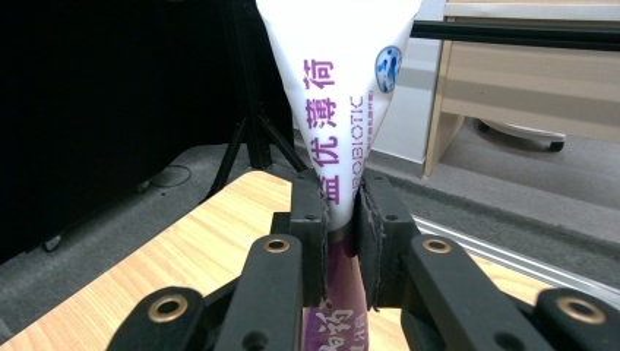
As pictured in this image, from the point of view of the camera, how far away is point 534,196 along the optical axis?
1296 mm

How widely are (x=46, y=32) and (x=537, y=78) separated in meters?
1.601

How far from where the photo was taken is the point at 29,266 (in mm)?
1225

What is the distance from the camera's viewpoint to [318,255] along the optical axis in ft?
0.254

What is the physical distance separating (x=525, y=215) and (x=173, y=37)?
5.302 ft

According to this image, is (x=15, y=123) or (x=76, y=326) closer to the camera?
(x=76, y=326)

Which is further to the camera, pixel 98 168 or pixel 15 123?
pixel 98 168

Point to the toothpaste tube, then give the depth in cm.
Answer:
(344, 110), 7.8 cm

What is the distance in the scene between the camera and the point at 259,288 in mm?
58

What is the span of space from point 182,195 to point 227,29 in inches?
31.02

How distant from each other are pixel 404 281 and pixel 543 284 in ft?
1.143

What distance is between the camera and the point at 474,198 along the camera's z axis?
1.322 m

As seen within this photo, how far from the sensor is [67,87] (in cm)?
111.4

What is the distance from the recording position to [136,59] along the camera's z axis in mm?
1271

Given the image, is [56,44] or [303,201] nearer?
[303,201]

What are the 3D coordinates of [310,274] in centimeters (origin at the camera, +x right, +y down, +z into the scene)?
(0.0, 2.5, 7.9)

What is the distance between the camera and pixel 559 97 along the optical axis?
1031 mm

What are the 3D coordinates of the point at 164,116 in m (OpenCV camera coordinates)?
(-0.673, -0.274, 1.471)
